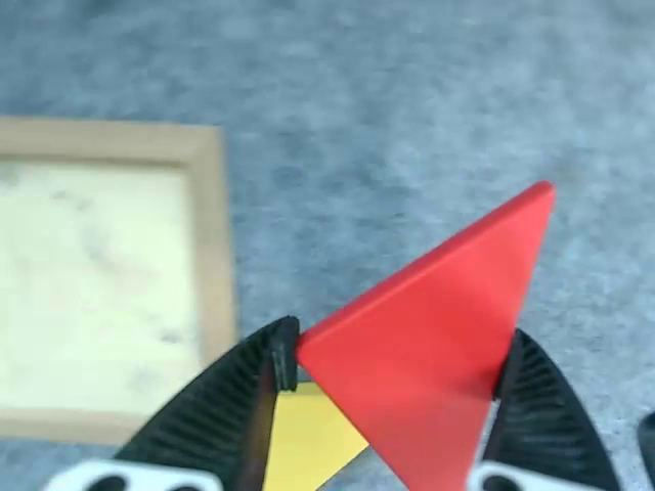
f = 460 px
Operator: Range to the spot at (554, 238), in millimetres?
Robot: 146
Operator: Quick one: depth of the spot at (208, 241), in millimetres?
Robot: 146
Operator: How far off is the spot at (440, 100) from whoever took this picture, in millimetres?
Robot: 132
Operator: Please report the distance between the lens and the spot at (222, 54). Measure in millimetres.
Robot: 131
